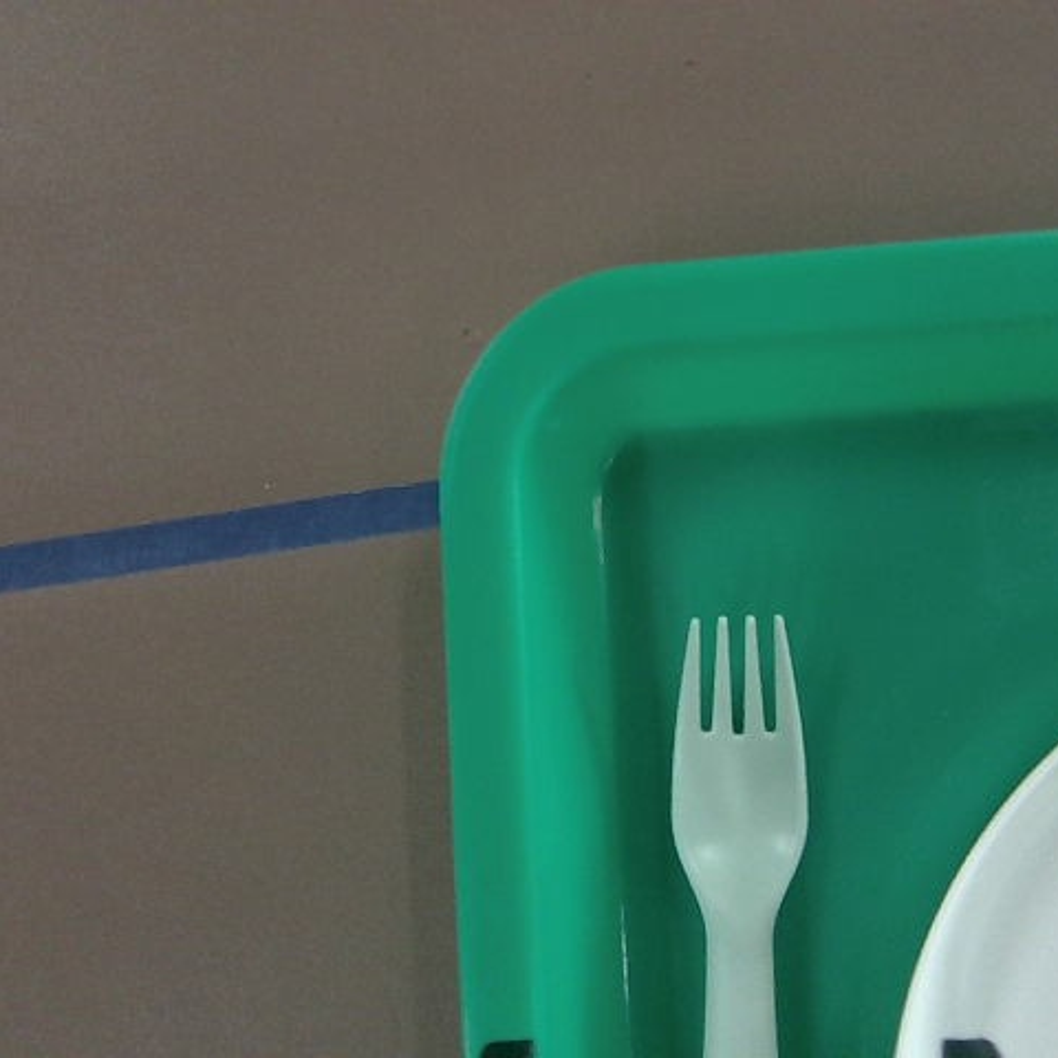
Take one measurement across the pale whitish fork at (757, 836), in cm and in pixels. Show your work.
True span ≈ 2.5 cm
Edge pixels: (673, 836), (805, 836)
Span in pixels = 805 − 673 = 132 px
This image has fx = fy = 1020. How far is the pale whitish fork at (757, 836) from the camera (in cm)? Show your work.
Distance from the camera = focal length × true span ÷ span in pixels = 1020 × 2.5 ÷ 132 = 19.3 cm
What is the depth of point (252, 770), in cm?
21.8
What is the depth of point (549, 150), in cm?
21.7
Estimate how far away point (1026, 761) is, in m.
0.200
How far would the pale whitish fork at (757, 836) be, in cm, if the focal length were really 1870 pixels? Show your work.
Distance from the camera = focal length × true span ÷ span in pixels = 1870 × 2.5 ÷ 132 = 35.4 cm
